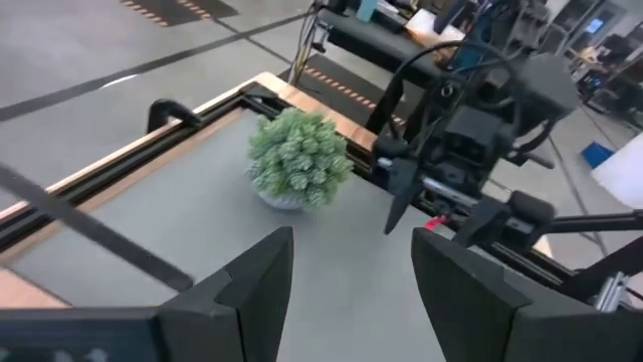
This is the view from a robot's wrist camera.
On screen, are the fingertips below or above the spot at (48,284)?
In the picture, the fingertips are above the spot at (48,284).
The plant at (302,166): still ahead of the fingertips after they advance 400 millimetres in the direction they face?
no
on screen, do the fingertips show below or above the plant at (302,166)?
In the picture, the fingertips are below the plant at (302,166).
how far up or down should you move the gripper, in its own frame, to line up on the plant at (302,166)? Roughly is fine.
For the arm to point straight at the plant at (302,166), its up/down shift in the end effector's frame is 59 millimetres down.
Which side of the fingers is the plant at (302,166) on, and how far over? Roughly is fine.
Roughly 37 millimetres to the left for the plant at (302,166).
